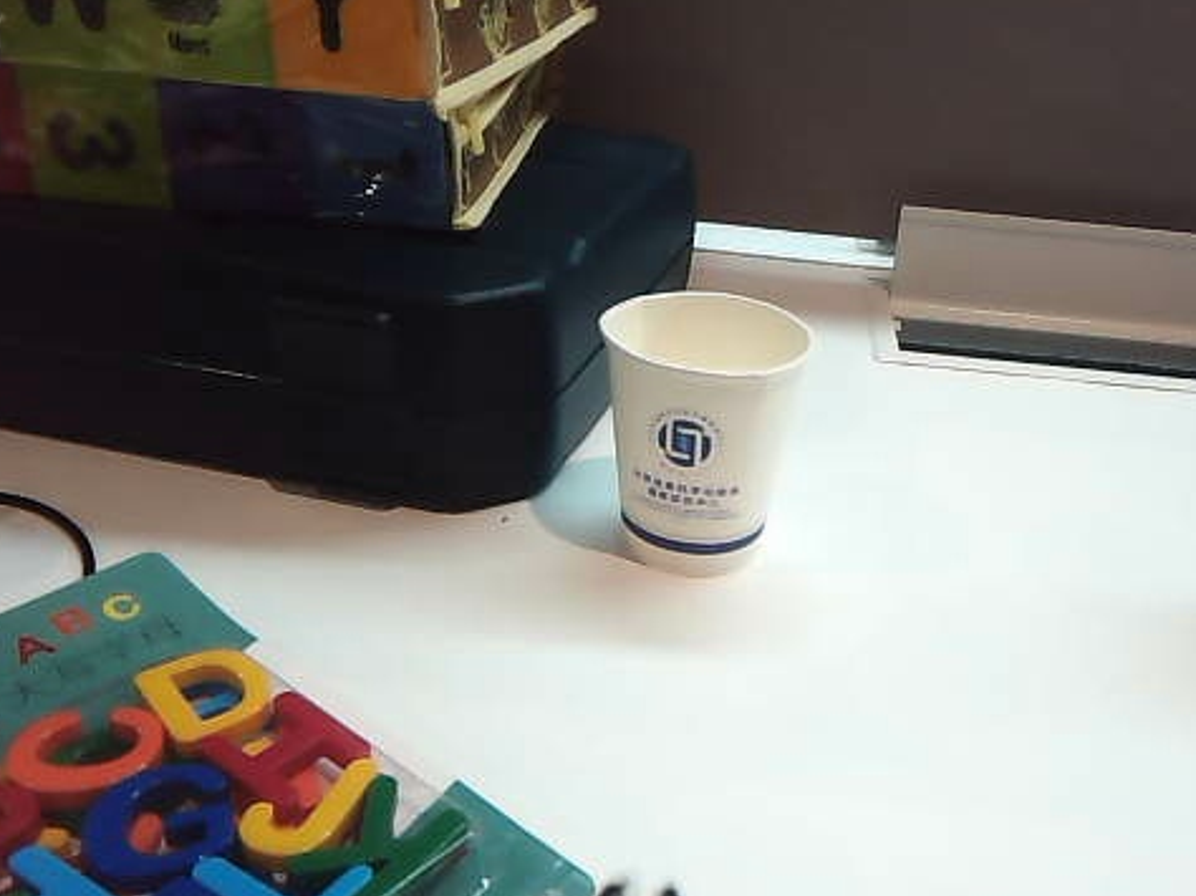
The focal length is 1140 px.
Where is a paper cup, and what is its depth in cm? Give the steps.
Location: (702, 508)
Endpoints: (647, 562), (716, 293)
Apparent size = sqrt((716 - 647)^2 + (562 - 293)^2) = 278 px
Real size ≈ 10.2 cm
Distance = focal length * real size / apparent size = 1140 * 10.2 / 278 = 41.8 cm
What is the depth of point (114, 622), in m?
0.31
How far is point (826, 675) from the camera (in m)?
0.37
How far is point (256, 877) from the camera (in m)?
0.24
